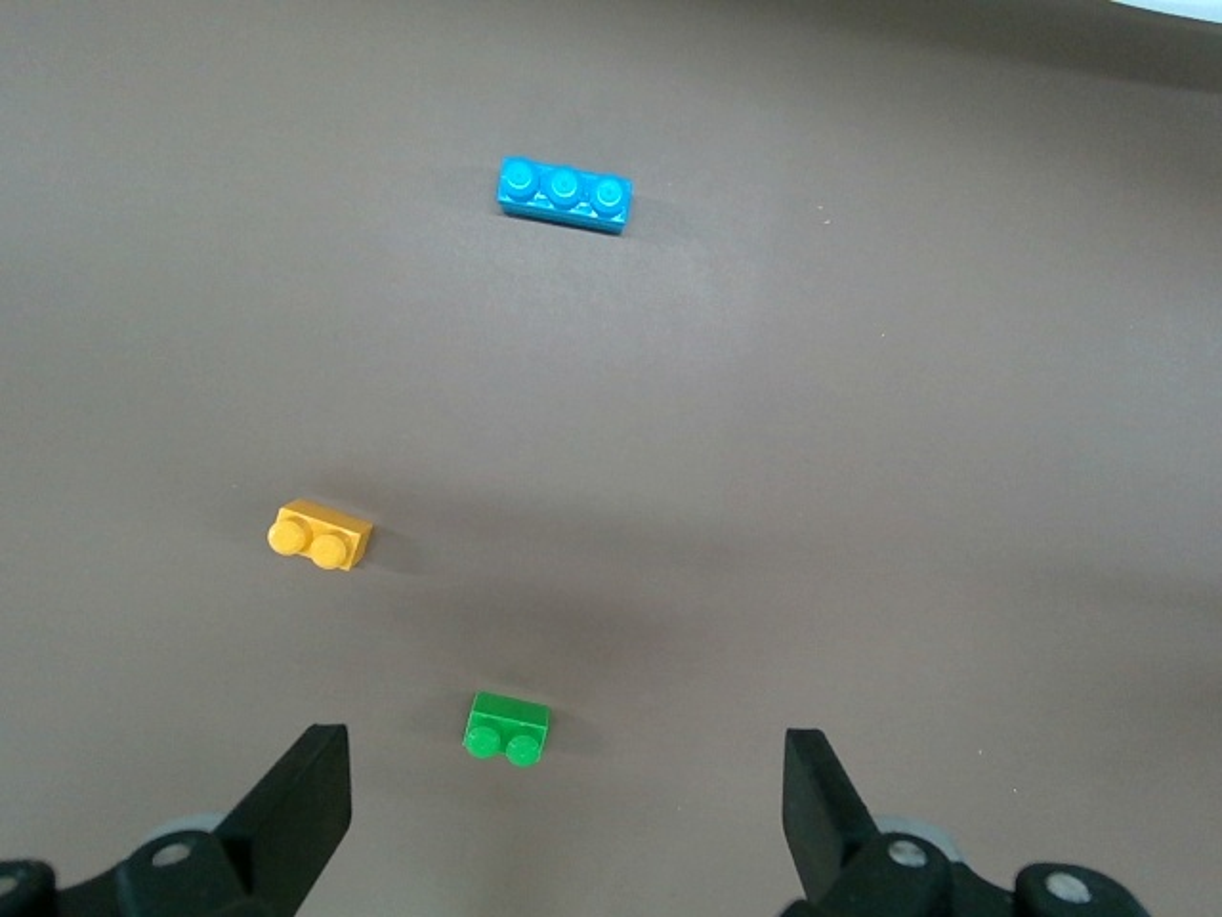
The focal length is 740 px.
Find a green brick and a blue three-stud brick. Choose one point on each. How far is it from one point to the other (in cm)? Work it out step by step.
Green brick: at (506, 726), depth: about 58.5 cm
Blue three-stud brick: at (566, 195), depth: about 52.2 cm
Gap across the image: about 40.1 cm
Depth gap = 58.5 - 52.2 = 6.3 cm
Distance = sqrt(gap across the image^2 + depth gap^2) = sqrt(40.1^2 + 6.3^2) = 40.6 cm
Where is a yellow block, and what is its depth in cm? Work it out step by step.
Pixel: (312, 530)
Edge pixels: (275, 521), (364, 550)
Span in the image = sqrt((364 - 275)^2 + (550 - 521)^2) = 94 px
Actual span: about 6.7 cm
Depth = focal length * actual span / span in the image = 740 * 6.7 / 94 = 52.7 cm
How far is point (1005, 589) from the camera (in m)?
0.644
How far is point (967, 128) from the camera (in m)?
0.585
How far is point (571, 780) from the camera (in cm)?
63.9
